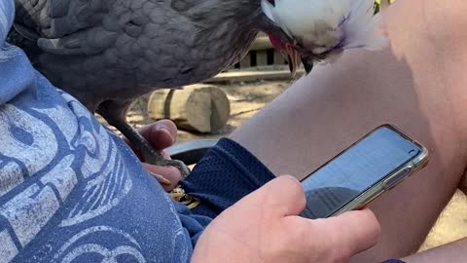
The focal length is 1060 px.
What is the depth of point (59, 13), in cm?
115.6
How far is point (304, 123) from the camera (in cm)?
99.3
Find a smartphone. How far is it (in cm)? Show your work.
Position in the image: (362, 172)
Edges: (301, 214), (417, 142)
Span in the image = √((417 - 301)² + (214 - 142)²) = 137 px
Real span ≈ 11.3 cm
Depth = focal length · real span / span in the image = 1060 · 11.3 / 137 = 87.4 cm
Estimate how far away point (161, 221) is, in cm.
76.3
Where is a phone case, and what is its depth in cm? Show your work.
Position in the image: (389, 177)
Edges: (329, 215), (422, 145)
Span in the image = √((422 - 329)² + (215 - 145)²) = 116 px
Real span ≈ 9.3 cm
Depth = focal length · real span / span in the image = 1060 · 9.3 / 116 = 85.0 cm
